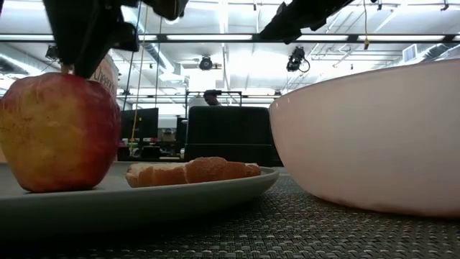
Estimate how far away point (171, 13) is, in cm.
25.1
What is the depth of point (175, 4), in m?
0.235
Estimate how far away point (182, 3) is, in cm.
24.8
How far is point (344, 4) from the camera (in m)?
0.285
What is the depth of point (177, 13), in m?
0.251
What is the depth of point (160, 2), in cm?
24.3
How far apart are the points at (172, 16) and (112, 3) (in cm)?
6.0
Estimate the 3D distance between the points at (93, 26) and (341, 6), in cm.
28.4
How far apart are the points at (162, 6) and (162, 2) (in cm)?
0.6
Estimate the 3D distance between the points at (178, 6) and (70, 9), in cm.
9.9
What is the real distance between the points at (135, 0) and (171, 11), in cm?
4.0
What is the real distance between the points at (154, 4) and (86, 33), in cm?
8.9
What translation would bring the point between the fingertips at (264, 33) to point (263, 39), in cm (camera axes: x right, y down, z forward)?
0.1, 0.4, 1.4
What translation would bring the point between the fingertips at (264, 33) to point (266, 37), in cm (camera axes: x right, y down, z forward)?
0.5, 0.1, 1.4
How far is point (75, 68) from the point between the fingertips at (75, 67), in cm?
1.7
